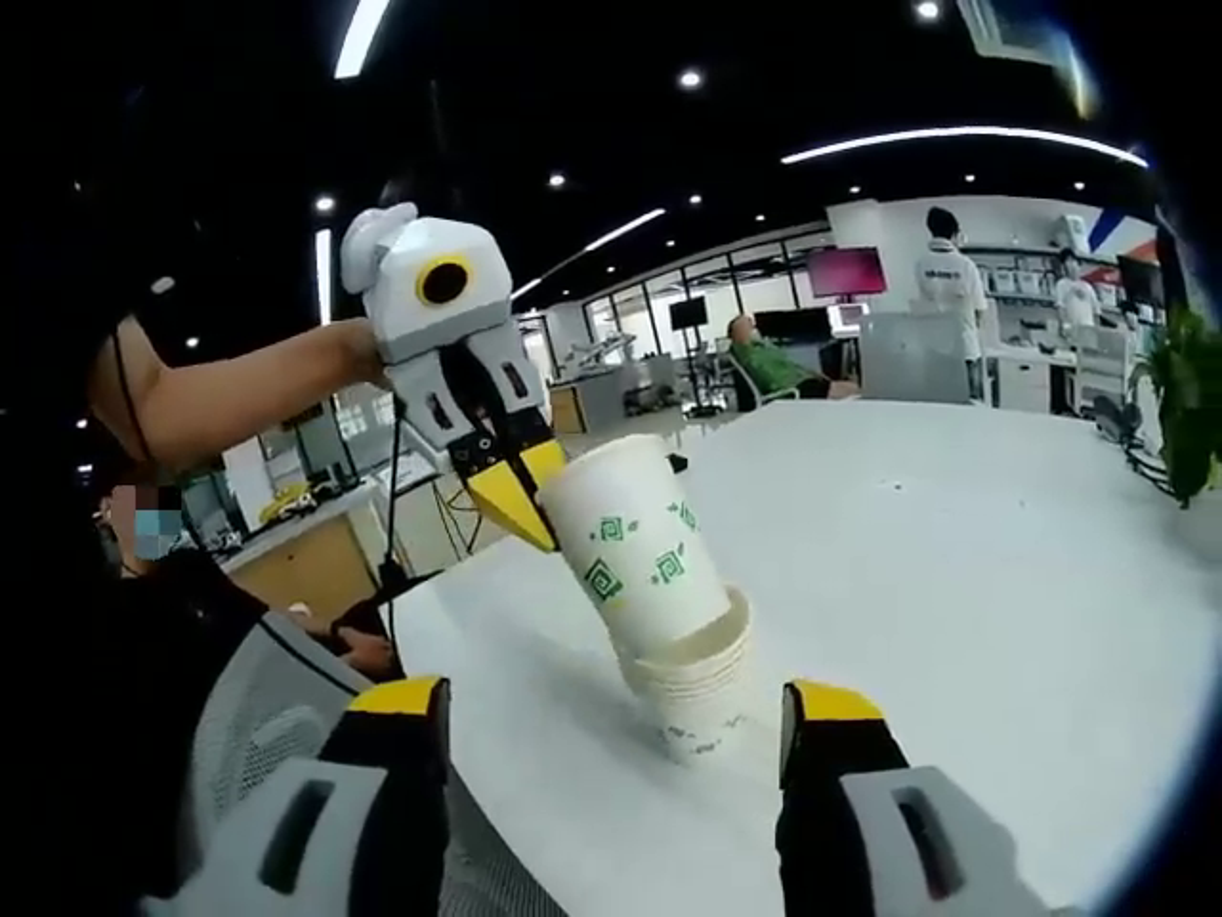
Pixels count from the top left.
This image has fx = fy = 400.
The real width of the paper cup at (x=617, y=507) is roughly 5.9 centimetres.
